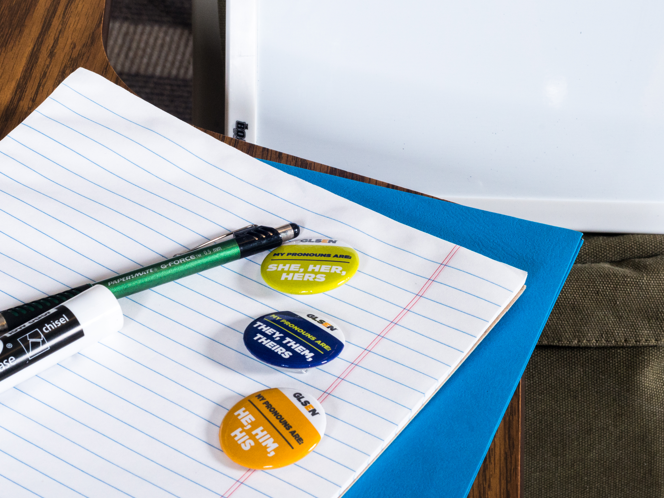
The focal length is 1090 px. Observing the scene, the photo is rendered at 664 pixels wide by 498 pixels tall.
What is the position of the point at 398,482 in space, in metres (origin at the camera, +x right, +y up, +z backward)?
(0.02, -0.09, -0.41)

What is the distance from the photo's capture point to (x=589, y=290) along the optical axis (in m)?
0.69

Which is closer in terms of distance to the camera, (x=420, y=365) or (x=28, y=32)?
(x=420, y=365)

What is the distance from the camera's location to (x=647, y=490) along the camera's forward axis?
2.53ft

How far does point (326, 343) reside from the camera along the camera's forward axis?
44cm

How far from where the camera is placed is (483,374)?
45 centimetres

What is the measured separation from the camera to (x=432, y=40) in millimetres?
669

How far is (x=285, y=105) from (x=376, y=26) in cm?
7

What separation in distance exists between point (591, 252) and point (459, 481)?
34 centimetres

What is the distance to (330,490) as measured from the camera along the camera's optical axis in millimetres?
404

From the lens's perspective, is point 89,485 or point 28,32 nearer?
point 89,485

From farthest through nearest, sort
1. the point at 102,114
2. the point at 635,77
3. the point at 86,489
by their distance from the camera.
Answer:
the point at 635,77, the point at 102,114, the point at 86,489

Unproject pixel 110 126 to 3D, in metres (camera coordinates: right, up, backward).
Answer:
(-0.11, 0.06, -0.53)

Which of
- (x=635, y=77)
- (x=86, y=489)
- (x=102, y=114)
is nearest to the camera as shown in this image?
(x=86, y=489)

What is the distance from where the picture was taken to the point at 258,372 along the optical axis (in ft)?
1.44

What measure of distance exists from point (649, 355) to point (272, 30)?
325 mm

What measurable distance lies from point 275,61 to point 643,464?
38cm

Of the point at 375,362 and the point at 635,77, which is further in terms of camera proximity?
the point at 635,77

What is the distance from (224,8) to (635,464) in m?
0.43

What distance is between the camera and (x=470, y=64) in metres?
0.67

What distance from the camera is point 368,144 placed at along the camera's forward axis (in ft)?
2.25

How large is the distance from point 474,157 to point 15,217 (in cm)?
31

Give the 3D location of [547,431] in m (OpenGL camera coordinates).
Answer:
(0.15, -0.12, -0.76)
